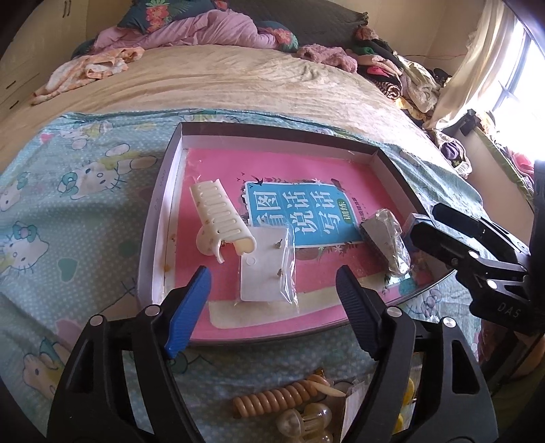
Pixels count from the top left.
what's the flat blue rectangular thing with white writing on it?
it looks like a blue printed card.
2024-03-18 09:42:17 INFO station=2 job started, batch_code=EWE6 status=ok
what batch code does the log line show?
EWE6
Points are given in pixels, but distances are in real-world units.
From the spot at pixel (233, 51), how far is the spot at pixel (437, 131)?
61.2 in
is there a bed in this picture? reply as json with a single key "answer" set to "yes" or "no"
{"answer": "yes"}
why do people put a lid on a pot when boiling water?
the lid traps heat and steam so the water boils faster.
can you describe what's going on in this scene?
a tray with a pink inside sits on a patterned blue blanket on a bed, holding a few small items like a card and some clear plastic packaging. black gripper fingers reach in from the edges, and there are pillows and a pile of clothes in the background.
